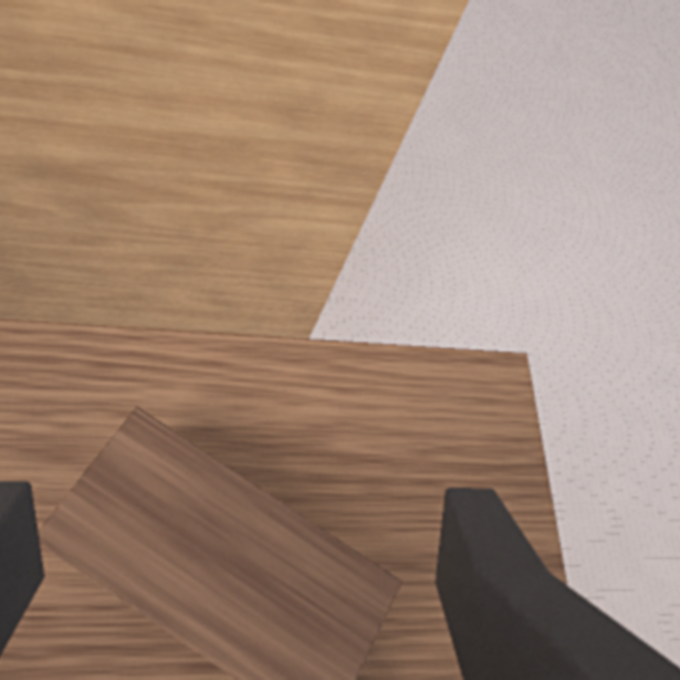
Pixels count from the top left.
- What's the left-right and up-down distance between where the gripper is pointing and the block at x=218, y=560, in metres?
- left 0.015 meters, down 0.058 meters
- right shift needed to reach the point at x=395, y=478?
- yes
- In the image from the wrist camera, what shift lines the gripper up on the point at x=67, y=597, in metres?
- left 0.074 meters, down 0.094 meters
